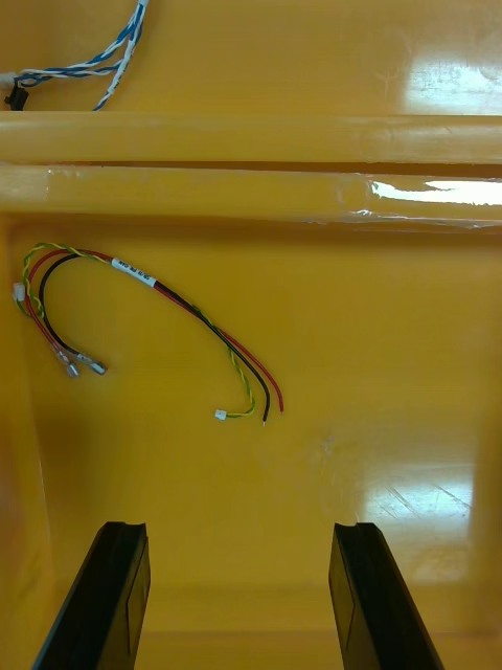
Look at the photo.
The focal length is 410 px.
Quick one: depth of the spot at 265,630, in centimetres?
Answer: 27.7 centimetres
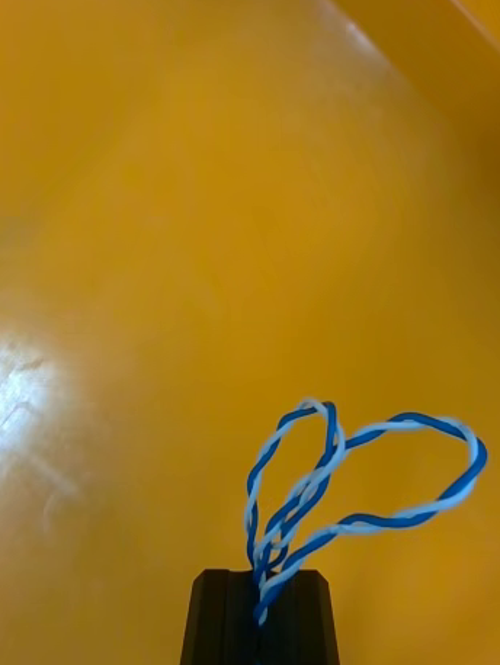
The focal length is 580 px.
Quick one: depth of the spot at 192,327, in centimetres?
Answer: 14.1 centimetres
